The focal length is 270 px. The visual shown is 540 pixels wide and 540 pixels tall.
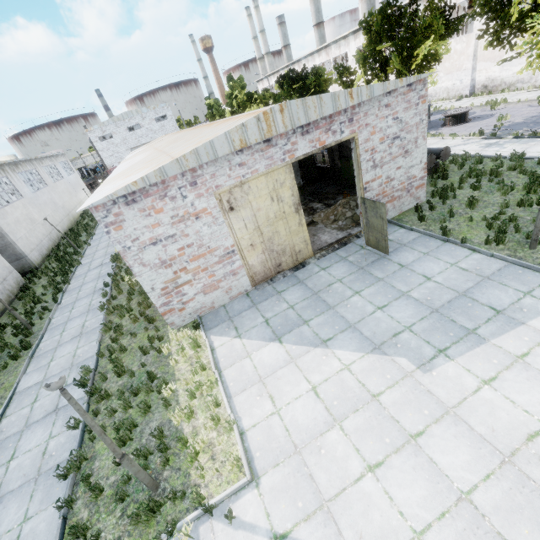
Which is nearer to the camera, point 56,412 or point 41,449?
point 41,449

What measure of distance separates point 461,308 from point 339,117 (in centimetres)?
723

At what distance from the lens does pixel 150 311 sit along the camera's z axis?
11.7m

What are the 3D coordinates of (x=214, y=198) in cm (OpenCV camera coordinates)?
(-180, -232, 880)

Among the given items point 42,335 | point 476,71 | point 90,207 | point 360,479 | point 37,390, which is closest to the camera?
point 360,479

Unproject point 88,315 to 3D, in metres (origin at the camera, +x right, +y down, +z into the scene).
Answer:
(-8.76, 2.22, 13.01)

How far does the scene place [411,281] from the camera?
28.3ft

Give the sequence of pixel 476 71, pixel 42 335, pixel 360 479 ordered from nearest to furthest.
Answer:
pixel 360 479 < pixel 42 335 < pixel 476 71

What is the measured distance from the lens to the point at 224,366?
314 inches

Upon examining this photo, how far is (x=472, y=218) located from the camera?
33.3 ft

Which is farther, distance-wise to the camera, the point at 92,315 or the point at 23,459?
the point at 92,315

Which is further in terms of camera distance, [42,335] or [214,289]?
[42,335]

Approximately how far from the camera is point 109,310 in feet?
40.5

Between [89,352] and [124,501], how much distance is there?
255 inches

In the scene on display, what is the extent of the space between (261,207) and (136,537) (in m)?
8.83

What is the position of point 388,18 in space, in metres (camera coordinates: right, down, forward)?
(6.24, -13.26, 14.21)

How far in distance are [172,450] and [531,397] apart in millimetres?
7582

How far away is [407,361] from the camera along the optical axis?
646cm

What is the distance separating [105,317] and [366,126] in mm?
13509

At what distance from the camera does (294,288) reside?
10094 millimetres

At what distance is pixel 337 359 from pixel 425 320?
2.63 m

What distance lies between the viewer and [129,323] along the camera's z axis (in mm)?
11391

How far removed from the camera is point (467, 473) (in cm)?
454
